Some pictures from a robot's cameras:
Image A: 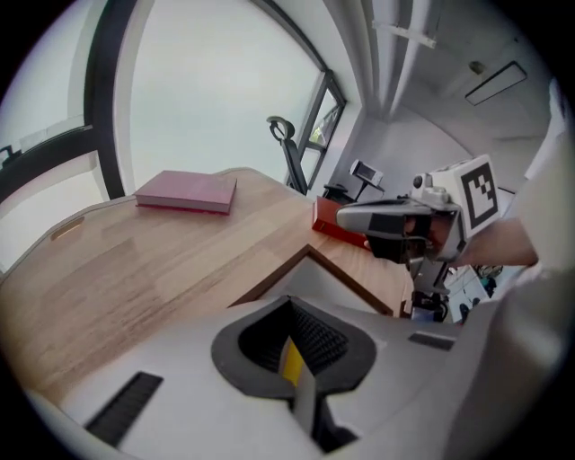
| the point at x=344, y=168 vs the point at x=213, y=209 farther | the point at x=344, y=168 |
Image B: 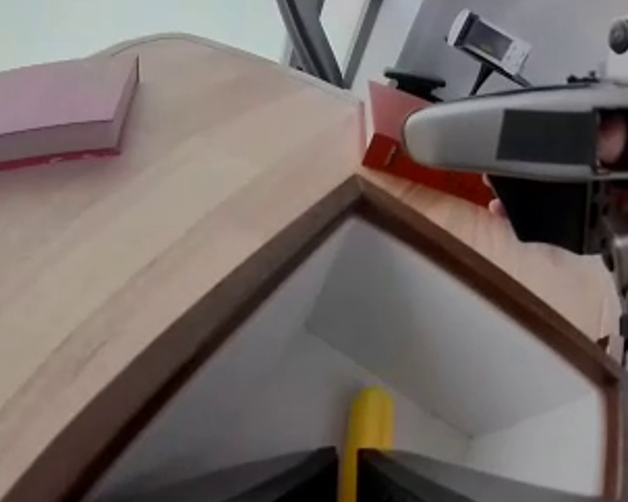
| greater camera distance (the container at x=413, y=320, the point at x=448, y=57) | the point at x=448, y=57 |
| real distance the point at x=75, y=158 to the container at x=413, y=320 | 27 centimetres |
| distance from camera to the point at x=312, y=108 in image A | 120 centimetres |
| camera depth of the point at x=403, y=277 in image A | 31 centimetres |
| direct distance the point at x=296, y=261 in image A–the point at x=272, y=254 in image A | 12 centimetres |
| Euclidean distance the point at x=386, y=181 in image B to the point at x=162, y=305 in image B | 22 centimetres |
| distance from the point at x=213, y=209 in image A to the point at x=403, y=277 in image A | 54 centimetres |
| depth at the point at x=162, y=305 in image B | 16 centimetres |
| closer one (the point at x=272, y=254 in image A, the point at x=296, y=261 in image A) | the point at x=296, y=261 in image A |
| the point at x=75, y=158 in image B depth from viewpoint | 22 centimetres |
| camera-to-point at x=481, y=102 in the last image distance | 11 centimetres |
